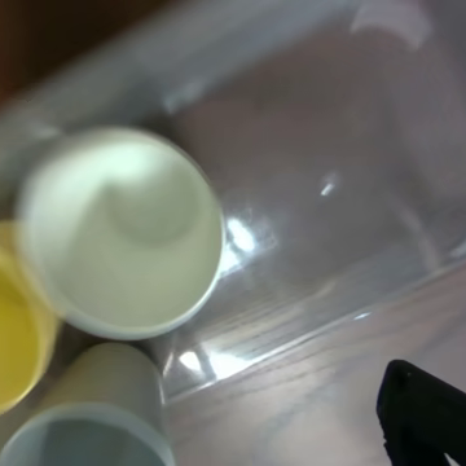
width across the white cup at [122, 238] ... 7.8 centimeters
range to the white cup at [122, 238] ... 17.9 centimeters
